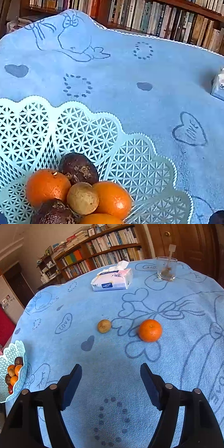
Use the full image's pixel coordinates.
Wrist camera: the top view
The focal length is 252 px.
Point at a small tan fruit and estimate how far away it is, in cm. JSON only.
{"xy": [82, 199], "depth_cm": 18.8}
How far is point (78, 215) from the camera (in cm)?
19.0
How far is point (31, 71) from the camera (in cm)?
33.2
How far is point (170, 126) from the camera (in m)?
0.360
